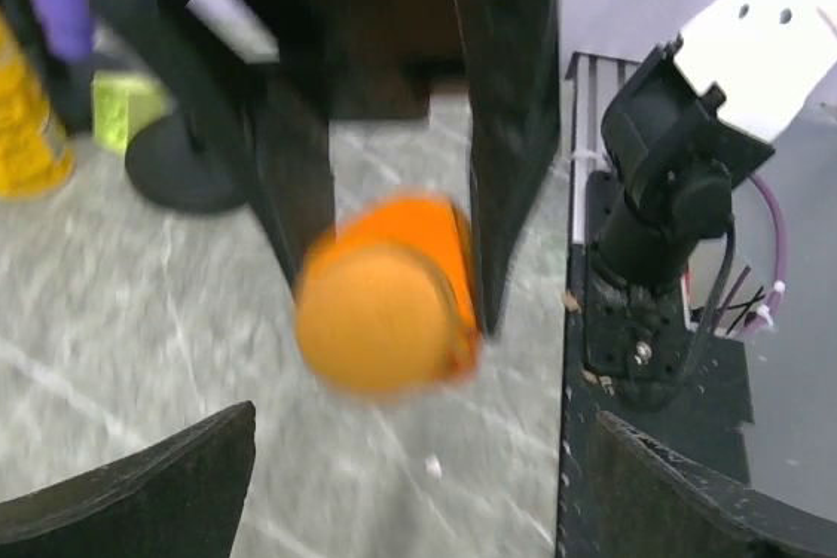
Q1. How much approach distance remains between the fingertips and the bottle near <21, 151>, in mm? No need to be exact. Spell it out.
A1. Two hundred sixty-nine millimetres

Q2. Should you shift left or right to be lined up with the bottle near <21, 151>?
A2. Left

